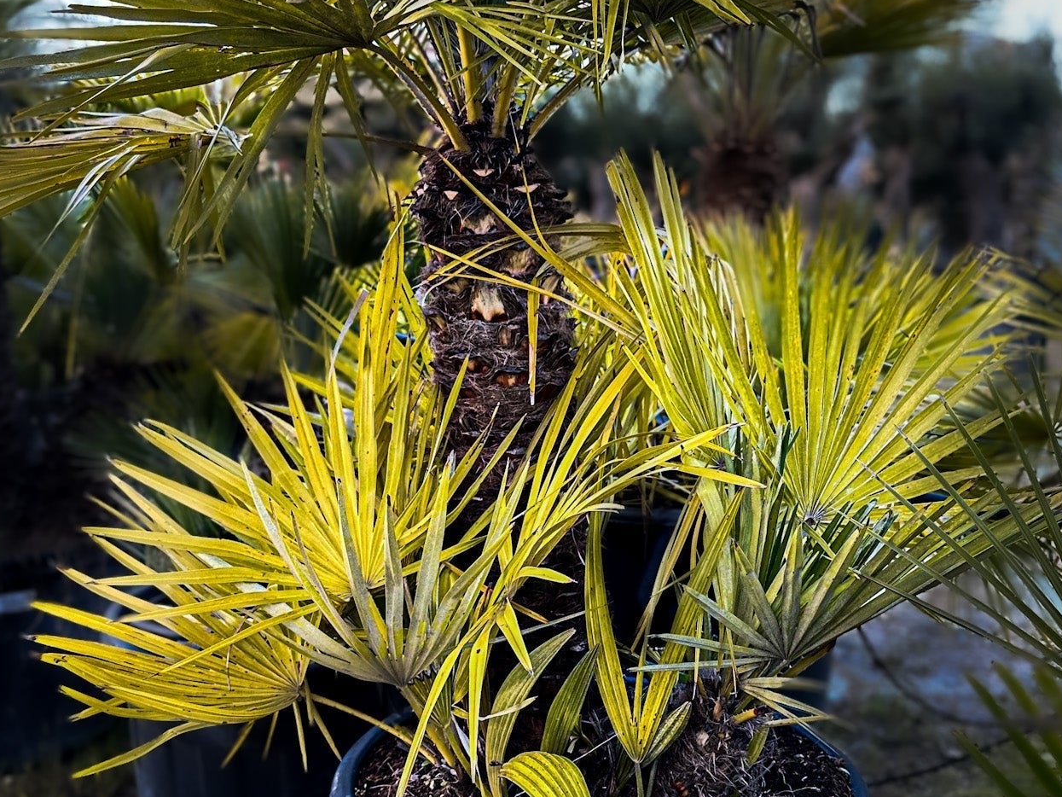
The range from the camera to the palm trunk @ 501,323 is 1452 millimetres.
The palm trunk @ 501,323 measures 139 millimetres across.
